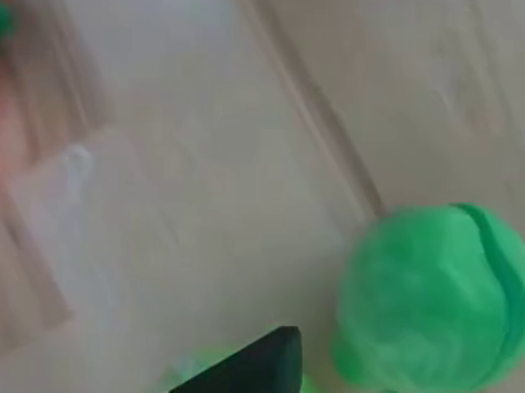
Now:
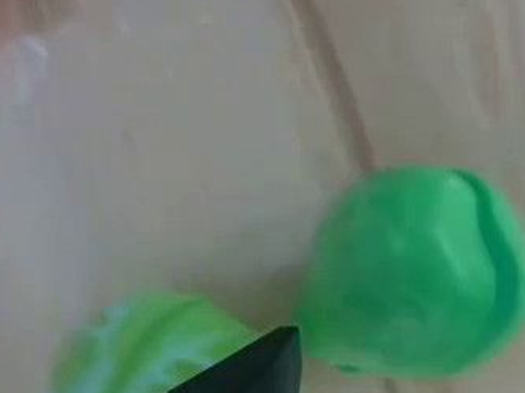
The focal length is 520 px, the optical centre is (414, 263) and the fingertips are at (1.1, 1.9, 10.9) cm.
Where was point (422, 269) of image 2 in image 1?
[435, 298]
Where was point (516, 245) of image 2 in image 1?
[519, 265]
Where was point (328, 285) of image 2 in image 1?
[356, 325]
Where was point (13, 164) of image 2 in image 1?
[78, 256]
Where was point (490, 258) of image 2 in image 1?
[497, 280]
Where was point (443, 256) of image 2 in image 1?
[452, 283]
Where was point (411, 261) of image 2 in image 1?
[425, 294]
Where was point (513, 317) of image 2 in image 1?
out of view
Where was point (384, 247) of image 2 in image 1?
[400, 287]
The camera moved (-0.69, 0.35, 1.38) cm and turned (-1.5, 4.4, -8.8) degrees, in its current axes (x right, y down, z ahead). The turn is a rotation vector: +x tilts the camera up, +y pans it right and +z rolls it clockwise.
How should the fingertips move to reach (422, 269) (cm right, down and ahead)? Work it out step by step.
Match in image 1: (435, 298)
Lens distortion: small
Corrected for the turn = (435, 298) rotated by (1.5, -4.4, 8.8) degrees = (391, 284)
Shift in x = 391 − 422 = -31 px
Pixels from centre = 391 − 414 = -23 px
Depth = (focal length × move right − pixels from centre × move ahead) / shift = (520 × (-0.69) − (-23) × 1.38) / (-31) = (-358.8 − (-31.74)) / (-31) = -327.06 / (-31) = 10.6 cm
Right of the camera = (x − centre x) × depth / focal length = (422 − 414) × 10.6 / 520 = 0.2 cm
Down from the camera = (y − centre y) × depth / focal length = (269 − 263) × 10.6 / 520 = 0.1 cm
From the fingertips = (right, down, depth) − fingertips = (0.2, 0.1, 10.6) − (1.1, 1.9, 10.9) = (-0.9, -1.8, -0.3) cm
Would closing now pinch that exact spot? maybe
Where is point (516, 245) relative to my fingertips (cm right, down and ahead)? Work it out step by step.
Match in image 1: (519, 265)
Lens distortion: small
Corrected for the turn = (519, 265) rotated by (1.5, -4.4, 8.8) degrees = (478, 264)
Shift in x = 478 − 516 = -38 px
Pixels from centre = 478 − 414 = 64 px
Depth = (focal length × move right − pixels from centre × move ahead) / shift = (520 × (-0.69) − 64 × 1.38) / (-38) = (-358.8 − 88.32) / (-38) = -447.12 / (-38) = 11.8 cm
Right of the camera = (x − centre x) × depth / focal length = (516 − 414) × 11.8 / 520 = 2.3 cm
Down from the camera = (y − centre y) × depth / focal length = (245 − 263) × 11.8 / 520 = -0.4 cm
From the fingertips = (right, down, depth) − fingertips = (2.3, -0.4, 11.8) − (1.1, 1.9, 10.9) = (1.2, -2.3, 0.9) cm
Would closing now pinch that exact spot? no
